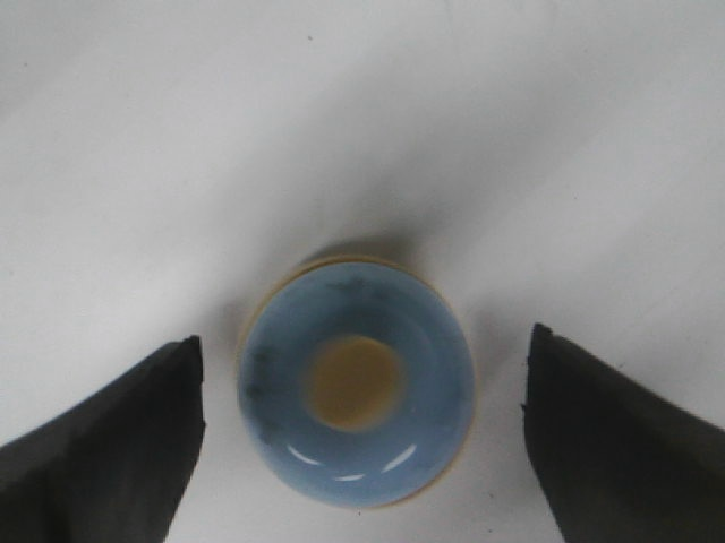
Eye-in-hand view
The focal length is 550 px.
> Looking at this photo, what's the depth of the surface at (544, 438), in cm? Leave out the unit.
10.5
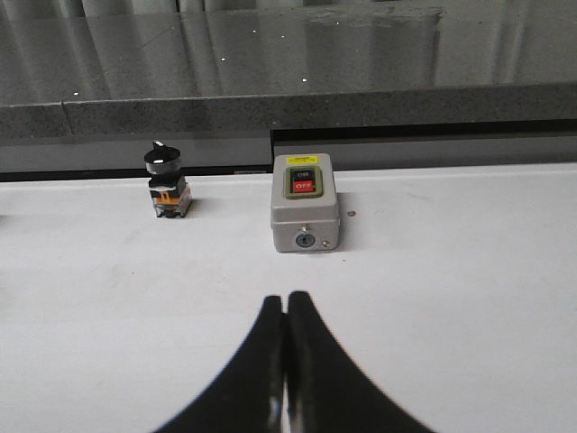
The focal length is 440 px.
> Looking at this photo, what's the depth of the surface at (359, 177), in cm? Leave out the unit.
50.4
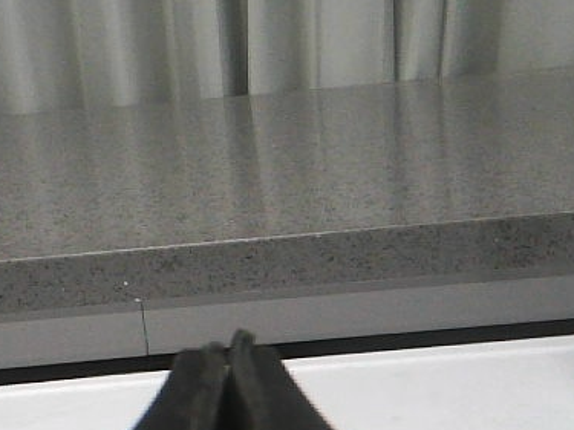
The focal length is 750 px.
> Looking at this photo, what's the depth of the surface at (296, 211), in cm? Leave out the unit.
56.6
